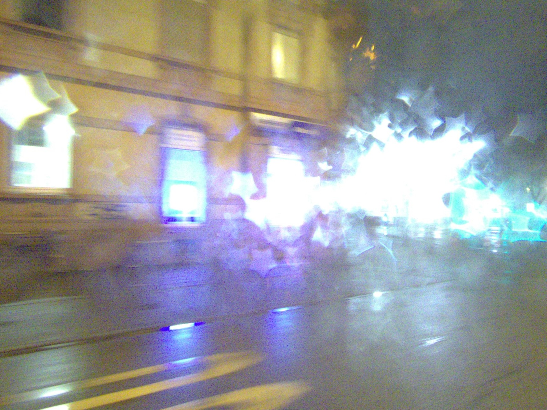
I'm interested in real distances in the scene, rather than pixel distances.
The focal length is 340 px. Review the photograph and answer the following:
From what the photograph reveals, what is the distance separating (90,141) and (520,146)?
212 feet

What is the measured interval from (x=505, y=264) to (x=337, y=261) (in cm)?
545

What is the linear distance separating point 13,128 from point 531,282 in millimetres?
12324

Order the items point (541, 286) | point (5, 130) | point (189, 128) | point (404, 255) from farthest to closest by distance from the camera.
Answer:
point (404, 255)
point (189, 128)
point (5, 130)
point (541, 286)

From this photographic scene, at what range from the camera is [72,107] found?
8.64m

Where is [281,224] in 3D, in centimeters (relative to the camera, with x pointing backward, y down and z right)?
(-1112, 63, 27)

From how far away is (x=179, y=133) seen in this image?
10005 millimetres

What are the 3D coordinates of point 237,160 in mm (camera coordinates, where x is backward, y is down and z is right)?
(-10612, -1341, -1101)

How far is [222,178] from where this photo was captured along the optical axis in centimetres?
1036

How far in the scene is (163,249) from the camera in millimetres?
9416

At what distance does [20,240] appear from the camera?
7996 mm

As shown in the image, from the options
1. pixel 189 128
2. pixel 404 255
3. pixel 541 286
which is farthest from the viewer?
pixel 404 255

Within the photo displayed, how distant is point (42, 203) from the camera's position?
8322mm

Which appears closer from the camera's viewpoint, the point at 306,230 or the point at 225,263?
the point at 225,263

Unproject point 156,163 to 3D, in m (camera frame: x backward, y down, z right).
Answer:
(-9.49, -1.10, -3.21)

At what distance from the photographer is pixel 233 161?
1056 centimetres

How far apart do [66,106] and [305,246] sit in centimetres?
770

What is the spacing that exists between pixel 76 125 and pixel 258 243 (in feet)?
18.7

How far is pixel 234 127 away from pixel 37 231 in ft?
18.8

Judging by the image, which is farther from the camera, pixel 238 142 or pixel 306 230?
pixel 306 230

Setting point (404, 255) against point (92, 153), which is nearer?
point (92, 153)

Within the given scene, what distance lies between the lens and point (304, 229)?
11450mm

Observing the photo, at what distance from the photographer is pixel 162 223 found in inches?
385
